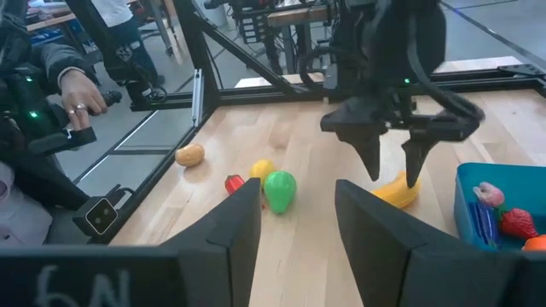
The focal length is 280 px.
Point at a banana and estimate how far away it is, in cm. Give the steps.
Pixel: (395, 193)
Opposite edges: (392, 181), (408, 204)
Apparent size = sqrt((408 - 392)^2 + (204 - 181)^2) = 28 px
Real size: about 3.6 cm
Depth = focal length * real size / apparent size = 280 * 3.6 / 28 = 36.0 cm
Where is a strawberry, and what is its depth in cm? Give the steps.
Pixel: (516, 226)
Opposite edges: (516, 236), (523, 210)
Apparent size = sqrt((523 - 516)^2 + (236 - 210)^2) = 27 px
Real size: about 3.0 cm
Depth = focal length * real size / apparent size = 280 * 3.0 / 27 = 31.1 cm
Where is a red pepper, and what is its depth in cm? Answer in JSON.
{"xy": [234, 180], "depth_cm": 44.7}
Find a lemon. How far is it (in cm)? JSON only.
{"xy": [264, 167], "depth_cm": 44.4}
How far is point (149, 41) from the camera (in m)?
5.344
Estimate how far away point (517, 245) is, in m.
0.302
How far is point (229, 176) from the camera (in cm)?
45.7
